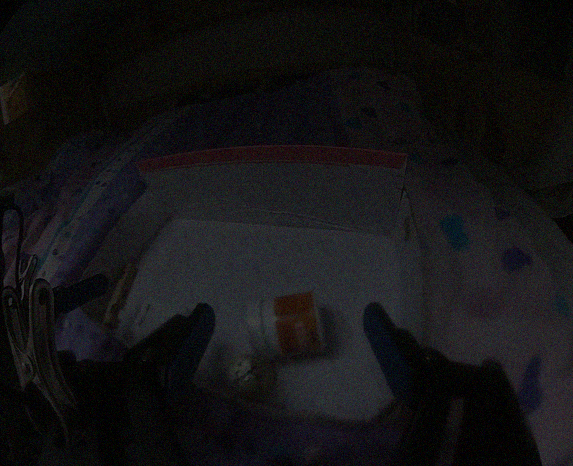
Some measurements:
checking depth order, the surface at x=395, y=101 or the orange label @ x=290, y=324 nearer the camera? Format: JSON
{"result": "orange label @ x=290, y=324"}
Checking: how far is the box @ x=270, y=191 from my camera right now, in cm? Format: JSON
{"result_cm": 21.7}
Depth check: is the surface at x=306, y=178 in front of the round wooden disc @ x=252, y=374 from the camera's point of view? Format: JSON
{"result": false}
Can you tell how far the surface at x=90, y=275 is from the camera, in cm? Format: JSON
{"result_cm": 18.3}
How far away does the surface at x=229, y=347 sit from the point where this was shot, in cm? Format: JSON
{"result_cm": 15.9}
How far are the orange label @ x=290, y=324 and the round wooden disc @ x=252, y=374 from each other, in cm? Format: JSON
{"result_cm": 4.7}
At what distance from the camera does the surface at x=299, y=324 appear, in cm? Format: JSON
{"result_cm": 12.4}
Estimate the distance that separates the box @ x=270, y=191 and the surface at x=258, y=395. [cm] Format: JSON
{"result_cm": 16.7}
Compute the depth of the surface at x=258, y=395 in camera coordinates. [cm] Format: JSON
{"result_cm": 12.9}
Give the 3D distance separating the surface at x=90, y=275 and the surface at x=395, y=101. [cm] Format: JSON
{"result_cm": 69.7}
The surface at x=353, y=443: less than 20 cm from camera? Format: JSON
{"result": true}
